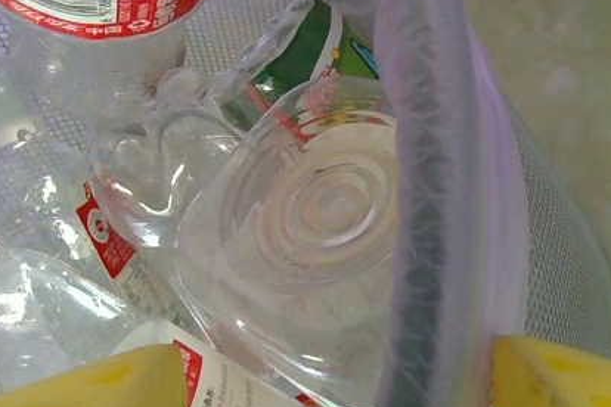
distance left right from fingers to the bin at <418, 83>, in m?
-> Right 0.013 m.
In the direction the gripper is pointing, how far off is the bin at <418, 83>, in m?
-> 0.019 m.
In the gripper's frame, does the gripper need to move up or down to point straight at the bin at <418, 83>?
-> Up.
